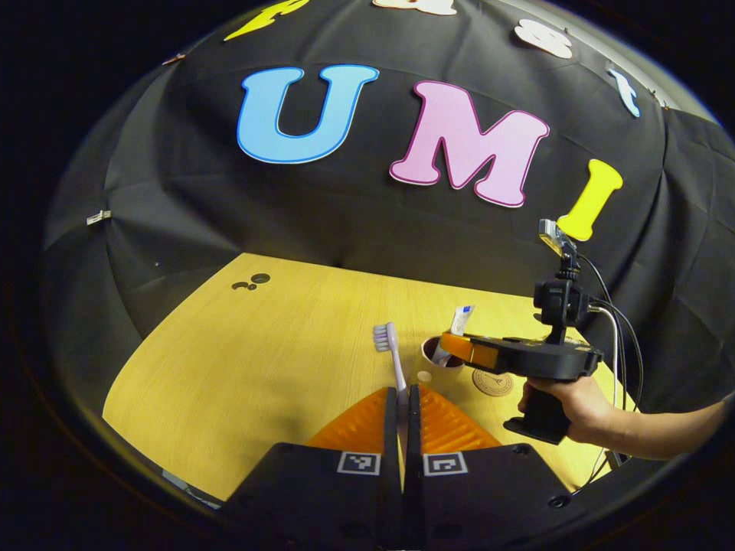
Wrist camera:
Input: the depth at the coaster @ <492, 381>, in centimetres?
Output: 39.4 centimetres.
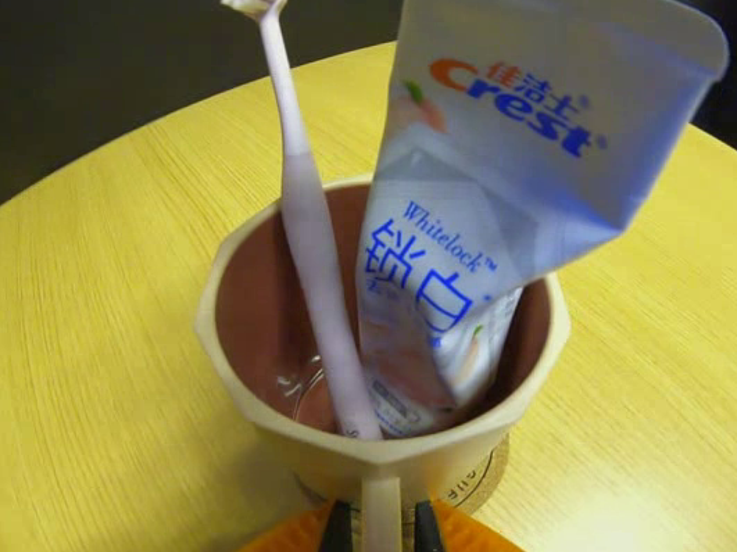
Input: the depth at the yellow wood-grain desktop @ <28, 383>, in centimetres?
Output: 18.5 centimetres.
